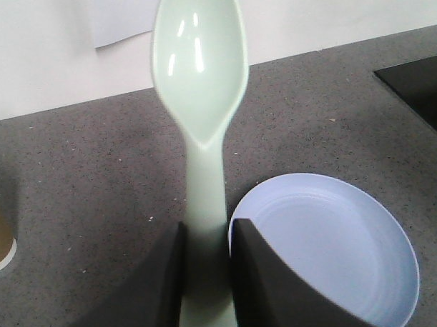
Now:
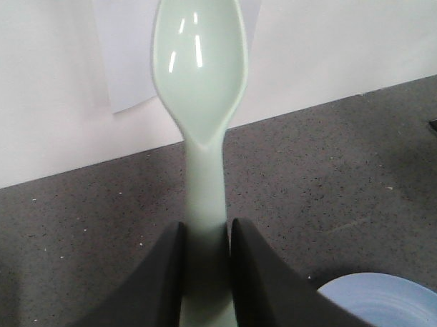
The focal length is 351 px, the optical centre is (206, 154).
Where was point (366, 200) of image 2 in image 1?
[311, 129]
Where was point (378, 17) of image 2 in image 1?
out of view
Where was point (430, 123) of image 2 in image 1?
[374, 72]
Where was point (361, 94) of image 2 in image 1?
[318, 50]
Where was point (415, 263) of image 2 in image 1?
[346, 172]
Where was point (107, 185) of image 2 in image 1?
[93, 118]
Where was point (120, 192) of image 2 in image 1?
[104, 123]
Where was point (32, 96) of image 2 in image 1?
[28, 31]
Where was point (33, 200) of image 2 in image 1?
[30, 128]
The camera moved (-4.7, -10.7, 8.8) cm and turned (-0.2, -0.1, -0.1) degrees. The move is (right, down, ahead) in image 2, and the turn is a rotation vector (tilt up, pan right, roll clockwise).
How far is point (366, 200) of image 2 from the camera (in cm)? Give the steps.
Match in image 1: (311, 129)
Lens distortion: small
With the camera's turn undone = (311, 129) rotated by (0.2, 0.1, 0.1) degrees = (312, 128)
Shift in y = 128 - 200 = -72 px
Pixels from centre = 128 - 154 = -26 px
Depth = (focal length * move down - pixels from centre * move ahead) / shift = (351 * (-10.7) - (-26) * 8.8) / (-72) = (-3755.7 - (-228.8)) / (-72) = -3526.9 / (-72) = 49.0 cm
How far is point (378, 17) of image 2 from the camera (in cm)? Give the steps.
Match in image 1: out of view, so can't triangulate
Depth by eye ~ 51.4 cm
